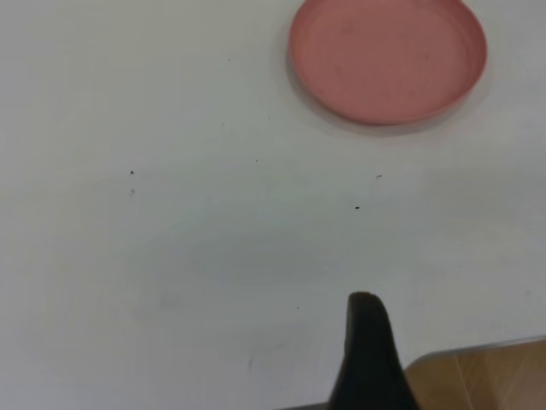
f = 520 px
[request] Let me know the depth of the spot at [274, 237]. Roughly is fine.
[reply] 46 cm
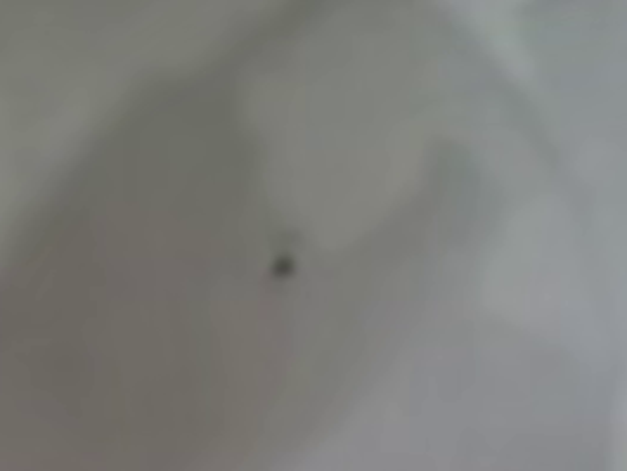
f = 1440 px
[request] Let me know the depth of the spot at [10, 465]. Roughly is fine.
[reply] 24 cm
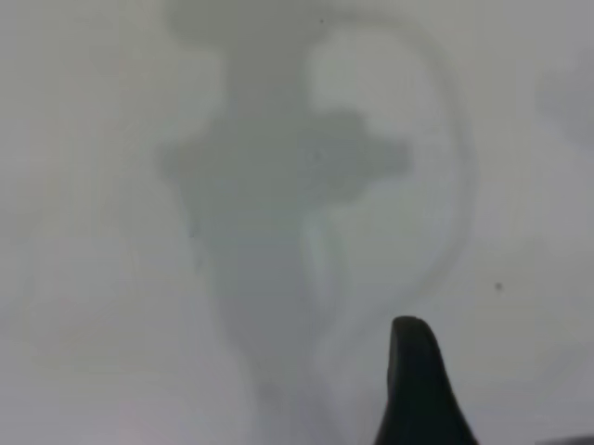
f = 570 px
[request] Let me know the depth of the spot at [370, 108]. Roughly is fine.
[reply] 37 cm
